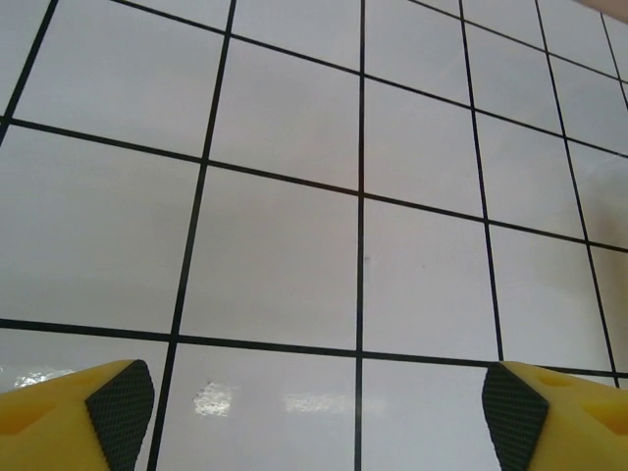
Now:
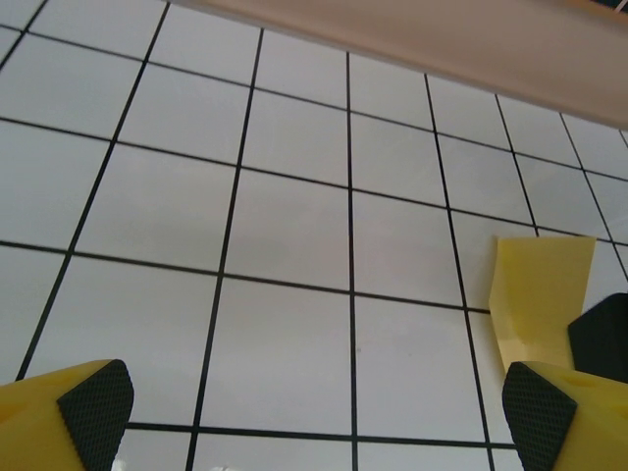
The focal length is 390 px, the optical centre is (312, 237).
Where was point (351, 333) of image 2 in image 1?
[359, 239]
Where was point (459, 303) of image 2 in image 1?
[479, 215]
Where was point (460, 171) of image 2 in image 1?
[488, 68]
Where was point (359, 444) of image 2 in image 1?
[364, 360]
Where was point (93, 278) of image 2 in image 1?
[42, 154]
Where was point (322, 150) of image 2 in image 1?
[330, 27]
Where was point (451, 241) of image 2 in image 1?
[474, 147]
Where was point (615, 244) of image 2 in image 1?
out of view
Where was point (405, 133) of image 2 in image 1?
[429, 18]
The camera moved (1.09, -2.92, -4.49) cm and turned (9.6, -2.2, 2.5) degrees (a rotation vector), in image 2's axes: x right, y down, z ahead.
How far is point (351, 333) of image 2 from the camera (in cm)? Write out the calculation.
In image 1: (359, 239)
Lens distortion: small
Without the rotation = (359, 239) rotated by (-9.6, 2.2, -2.5) degrees = (377, 303)
Shift in y = 303 - 333 = -30 px
Pixels from centre = 303 - 237 = 66 px
Depth = (focal length · move down - pixels from centre · move ahead) / shift = (390 · (-2.92) - 66 · (-4.49)) / (-30) = (-1138.8 - (-296.34)) / (-30) = -842.46 / (-30) = 28.1 cm
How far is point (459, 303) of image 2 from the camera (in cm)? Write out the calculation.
In image 1: (479, 215)
Lens distortion: small
Without the rotation = (479, 215) rotated by (-9.6, 2.2, -2.5) degrees = (498, 273)
Shift in x = 498 - 459 = 39 px
Pixels from centre = 498 - 312 = 186 px
Depth = (focal length · move right - pixels from centre · move ahead) / shift = (390 · 1.09 - 186 · (-4.49)) / 39 = (425.1 - (-835.14)) / 39 = 1260.24 / 39 = 32.3 cm
